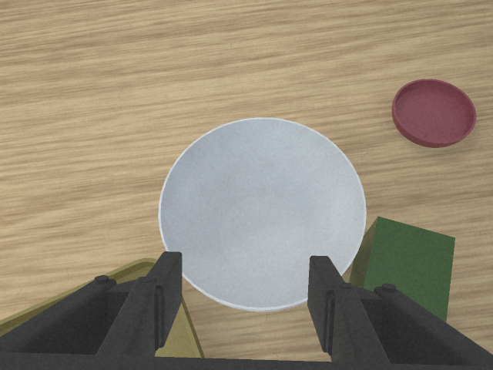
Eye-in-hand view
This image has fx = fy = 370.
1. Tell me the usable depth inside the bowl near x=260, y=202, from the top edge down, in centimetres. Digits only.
6.7
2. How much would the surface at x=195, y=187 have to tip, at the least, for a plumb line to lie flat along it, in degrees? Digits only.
25
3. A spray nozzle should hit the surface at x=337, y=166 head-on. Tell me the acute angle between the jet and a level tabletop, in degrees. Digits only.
9
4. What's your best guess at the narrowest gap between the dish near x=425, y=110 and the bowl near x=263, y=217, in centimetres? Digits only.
10.5
